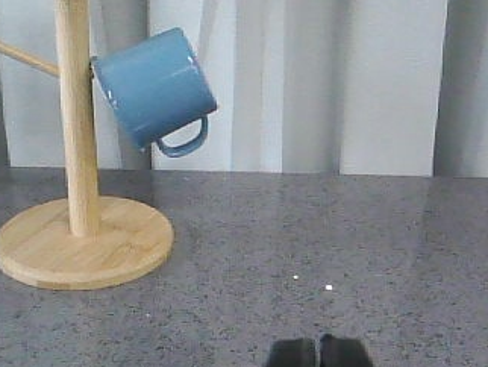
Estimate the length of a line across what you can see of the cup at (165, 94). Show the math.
Actual size ≈ 6.4 cm
Edges: (118, 116), (203, 77)
Size in the image = √((203 − 118)² + (116 − 77)²) = 94 px
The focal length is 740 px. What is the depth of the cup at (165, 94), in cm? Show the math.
Depth = focal length × actual size / size in the image = 740 × 6.4 / 94 = 50.4 cm
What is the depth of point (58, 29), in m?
0.51
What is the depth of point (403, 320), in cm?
52.5
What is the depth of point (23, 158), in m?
0.72
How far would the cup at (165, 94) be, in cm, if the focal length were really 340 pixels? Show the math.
Depth = focal length × actual size / size in the image = 340 × 6.4 / 94 = 23.1 cm
